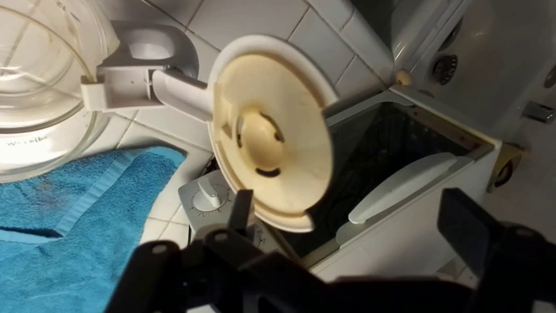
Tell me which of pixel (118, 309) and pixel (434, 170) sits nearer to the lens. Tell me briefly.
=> Should be pixel (118, 309).
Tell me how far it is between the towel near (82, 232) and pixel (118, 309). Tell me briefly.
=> Approximately 36.7 centimetres.
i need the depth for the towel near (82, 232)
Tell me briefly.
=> Maybe 39.8 centimetres.
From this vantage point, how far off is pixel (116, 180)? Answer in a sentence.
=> Pixel (116, 180) sits about 36.5 centimetres away.
